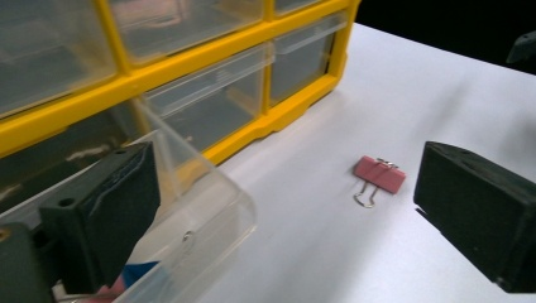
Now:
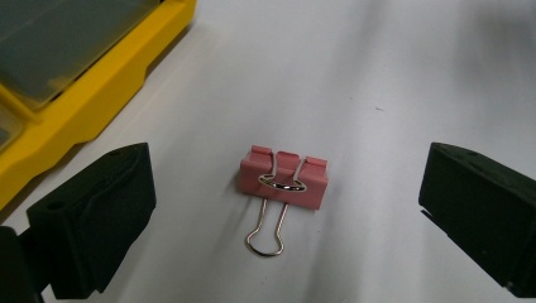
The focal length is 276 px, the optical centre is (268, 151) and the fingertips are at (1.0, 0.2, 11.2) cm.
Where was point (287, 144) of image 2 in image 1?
[384, 160]
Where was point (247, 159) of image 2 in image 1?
[362, 159]
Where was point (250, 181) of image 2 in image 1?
[363, 168]
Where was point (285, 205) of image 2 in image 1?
[377, 187]
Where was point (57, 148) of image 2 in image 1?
[267, 129]
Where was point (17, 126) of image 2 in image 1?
[257, 114]
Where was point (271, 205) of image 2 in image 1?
[370, 185]
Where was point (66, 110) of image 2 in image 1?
[276, 113]
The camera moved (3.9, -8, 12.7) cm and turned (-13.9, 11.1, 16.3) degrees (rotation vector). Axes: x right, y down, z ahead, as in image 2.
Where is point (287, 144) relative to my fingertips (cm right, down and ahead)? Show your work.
In image 1: (384, 160)
Lens distortion: small
Corrected for the turn = (384, 160) rotated by (13.9, -11.1, -16.3) degrees = (317, 69)
Disparity in y = 69 − 144 = -75 px
Pixels from centre = 69 − 151 = -82 px
Depth = (focal length × move down − pixels from centre × move ahead) / disparity = (276 × (-8) − (-82) × 12.7) / (-75) = (-2208 − (-1041.4)) / (-75) = -1166.6 / (-75) = 15.6 cm
Right of the camera = (x − centre x) × depth / focal length = (287 − 268) × 15.6 / 276 = 1.1 cm
Down from the camera = (y − centre y) × depth / focal length = (144 − 151) × 15.6 / 276 = -0.4 cm
From the fingertips = (right, down, depth) − fingertips = (1.1, -0.4, 15.6) − (1.0, 0.2, 11.2) = (0.1, -0.6, 4.4) cm
Between the fingers? no
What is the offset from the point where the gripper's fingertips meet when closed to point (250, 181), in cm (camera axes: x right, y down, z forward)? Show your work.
In image 1: (363, 168)
Lens distortion: small
Corrected for the turn = (363, 168) rotated by (13.9, -11.1, -16.3) degrees = (300, 82)
Disparity in y = 82 − 181 = -99 px
Pixels from centre = 82 − 151 = -69 px
Depth = (focal length × move down − pixels from centre × move ahead) / disparity = (276 × (-8) − (-69) × 12.7) / (-99) = (-2208 − (-876.3)) / (-99) = -1331.7 / (-99) = 13.5 cm
Right of the camera = (x − centre x) × depth / focal length = (250 − 268) × 13.5 / 276 = -0.9 cm
Down from the camera = (y − centre y) × depth / focal length = (181 − 151) × 13.5 / 276 = 1.5 cm
From the fingertips = (right, down, depth) − fingertips = (-0.9, 1.5, 13.5) − (1.0, 0.2, 11.2) = (-1.9, 1.3, 2.3) cm
Between the fingers? no
